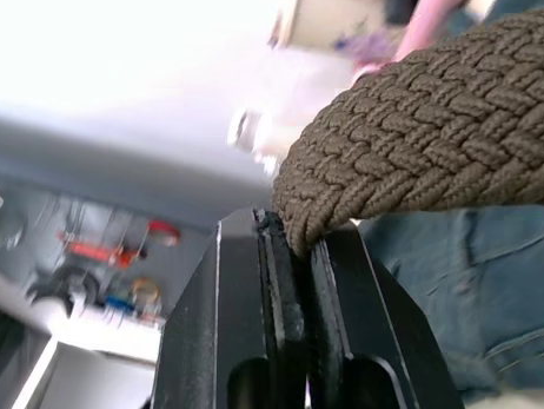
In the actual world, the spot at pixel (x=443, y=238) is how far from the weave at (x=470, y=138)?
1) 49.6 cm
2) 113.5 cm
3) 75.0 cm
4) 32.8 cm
4
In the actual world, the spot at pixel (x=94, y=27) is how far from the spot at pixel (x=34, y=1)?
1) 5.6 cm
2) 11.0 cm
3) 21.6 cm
2
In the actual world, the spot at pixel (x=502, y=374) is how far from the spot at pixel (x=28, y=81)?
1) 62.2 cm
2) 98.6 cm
2
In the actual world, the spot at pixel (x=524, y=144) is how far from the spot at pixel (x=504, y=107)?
0.6 cm
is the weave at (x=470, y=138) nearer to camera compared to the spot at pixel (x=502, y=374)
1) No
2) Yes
2
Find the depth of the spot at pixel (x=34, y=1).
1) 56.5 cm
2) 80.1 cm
2
